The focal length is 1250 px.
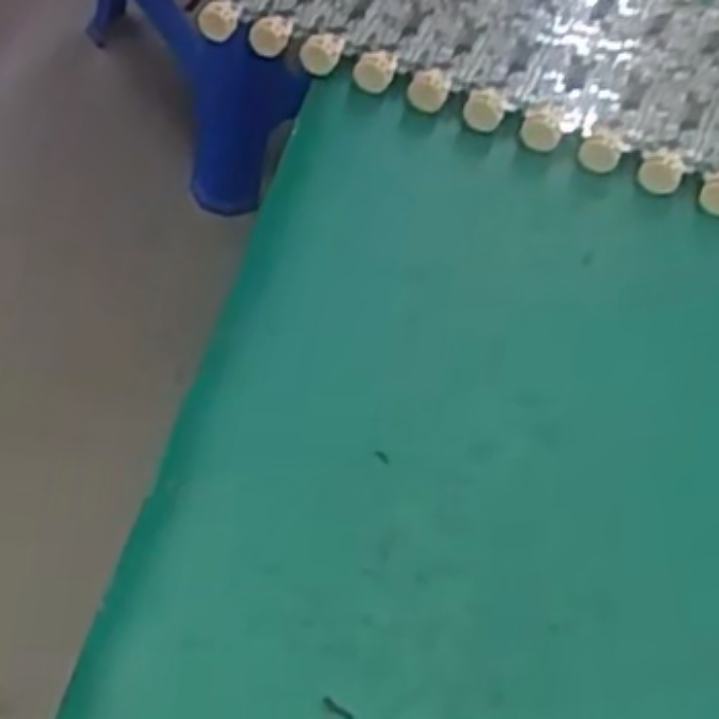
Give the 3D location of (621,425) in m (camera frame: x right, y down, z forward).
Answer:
(0.058, 0.015, 0.287)

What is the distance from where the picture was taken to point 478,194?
0.325 meters

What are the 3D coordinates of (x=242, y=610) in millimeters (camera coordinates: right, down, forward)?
(-23, 49, 242)

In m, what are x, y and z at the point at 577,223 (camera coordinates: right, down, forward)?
(0.054, -0.034, 0.321)

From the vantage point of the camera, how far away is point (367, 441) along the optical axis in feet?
0.881

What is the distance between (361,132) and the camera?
336 mm

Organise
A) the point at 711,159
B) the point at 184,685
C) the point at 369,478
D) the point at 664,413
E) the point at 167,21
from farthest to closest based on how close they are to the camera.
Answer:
1. the point at 167,21
2. the point at 711,159
3. the point at 664,413
4. the point at 369,478
5. the point at 184,685

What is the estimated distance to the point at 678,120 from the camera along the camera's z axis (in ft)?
1.103

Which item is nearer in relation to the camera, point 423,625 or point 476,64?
point 423,625

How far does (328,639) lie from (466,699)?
28mm

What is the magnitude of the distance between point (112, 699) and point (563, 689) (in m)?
0.085

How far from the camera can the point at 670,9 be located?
1.193 feet

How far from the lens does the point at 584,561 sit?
261mm

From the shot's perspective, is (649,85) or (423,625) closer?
(423,625)

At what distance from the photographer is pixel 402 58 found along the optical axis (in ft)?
1.126

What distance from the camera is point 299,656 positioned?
23.8cm

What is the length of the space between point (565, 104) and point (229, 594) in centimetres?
16.7

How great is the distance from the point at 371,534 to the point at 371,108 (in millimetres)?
133

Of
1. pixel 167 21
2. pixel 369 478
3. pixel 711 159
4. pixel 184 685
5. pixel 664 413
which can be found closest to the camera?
pixel 184 685

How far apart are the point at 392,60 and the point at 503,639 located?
16.9 cm

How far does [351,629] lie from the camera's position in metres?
0.243

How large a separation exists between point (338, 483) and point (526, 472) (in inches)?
1.59
